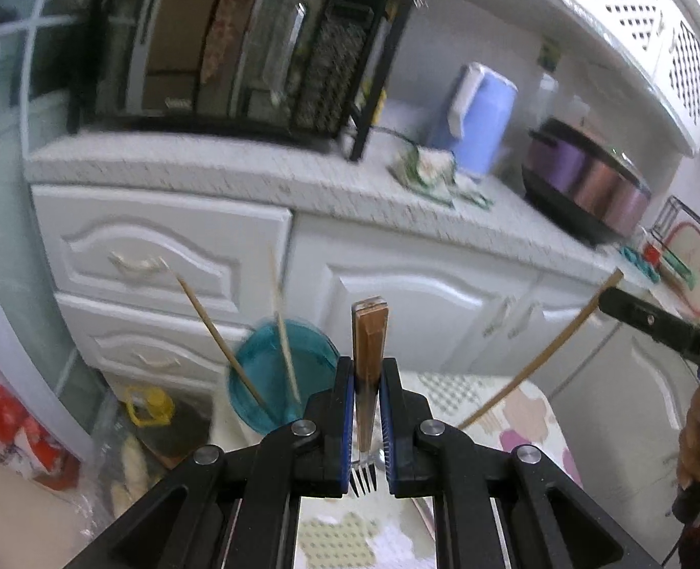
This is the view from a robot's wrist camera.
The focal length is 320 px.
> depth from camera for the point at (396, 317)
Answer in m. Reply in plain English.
The point at (396, 317) appears at a camera distance of 0.544 m.
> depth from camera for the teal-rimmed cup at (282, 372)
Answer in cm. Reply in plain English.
The teal-rimmed cup at (282, 372) sits 34.0 cm from the camera.
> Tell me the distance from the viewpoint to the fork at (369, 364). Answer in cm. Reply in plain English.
Along the camera's viewing axis, the fork at (369, 364) is 10.4 cm out.
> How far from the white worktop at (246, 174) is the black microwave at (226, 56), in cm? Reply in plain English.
The 3D distance between the black microwave at (226, 56) and the white worktop at (246, 174) comes to 19.9 cm.
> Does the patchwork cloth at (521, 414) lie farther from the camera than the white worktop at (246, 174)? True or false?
true
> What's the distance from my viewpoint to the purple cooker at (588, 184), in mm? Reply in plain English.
The estimated depth of the purple cooker at (588, 184) from the camera is 520 mm.
